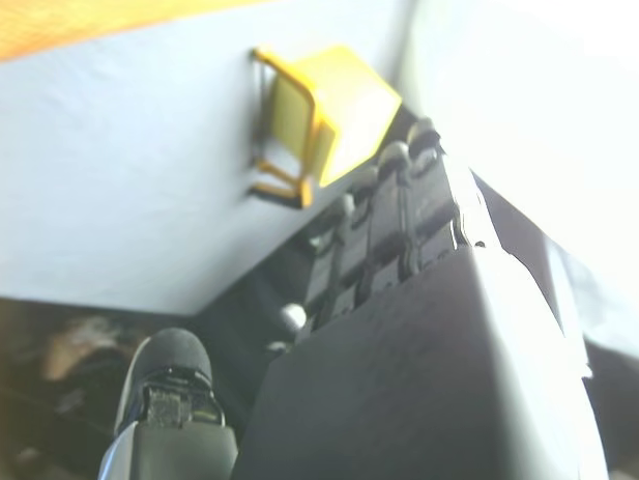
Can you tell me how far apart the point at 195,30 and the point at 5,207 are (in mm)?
189

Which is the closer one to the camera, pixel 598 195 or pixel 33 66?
pixel 33 66

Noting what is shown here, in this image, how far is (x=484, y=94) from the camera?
1.403ft

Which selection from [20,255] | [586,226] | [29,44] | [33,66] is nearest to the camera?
[29,44]

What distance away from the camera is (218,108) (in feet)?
1.062

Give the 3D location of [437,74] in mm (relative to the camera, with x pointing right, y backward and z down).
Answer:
(157, -454, -220)

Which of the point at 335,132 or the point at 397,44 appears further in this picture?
the point at 397,44

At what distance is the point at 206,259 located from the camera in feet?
1.782

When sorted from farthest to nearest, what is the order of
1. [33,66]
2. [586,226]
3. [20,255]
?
[586,226] > [20,255] > [33,66]

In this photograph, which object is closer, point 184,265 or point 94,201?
point 94,201

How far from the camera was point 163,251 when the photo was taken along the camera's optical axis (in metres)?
0.445

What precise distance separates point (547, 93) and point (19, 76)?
0.468 meters

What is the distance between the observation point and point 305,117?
331mm

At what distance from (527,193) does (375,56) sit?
0.917 ft

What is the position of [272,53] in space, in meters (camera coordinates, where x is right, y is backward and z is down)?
(-0.040, -0.307, -0.162)

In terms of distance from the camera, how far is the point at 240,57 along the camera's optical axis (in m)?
0.299

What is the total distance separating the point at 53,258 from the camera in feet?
1.089

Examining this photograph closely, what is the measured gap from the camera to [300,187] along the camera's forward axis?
40.6 cm

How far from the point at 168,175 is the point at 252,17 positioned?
0.536 feet

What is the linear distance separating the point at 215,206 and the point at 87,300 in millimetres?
185

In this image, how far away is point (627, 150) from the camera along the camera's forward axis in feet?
1.154

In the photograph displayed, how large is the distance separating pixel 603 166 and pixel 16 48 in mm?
504

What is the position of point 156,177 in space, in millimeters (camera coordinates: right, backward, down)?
(-155, -342, -59)
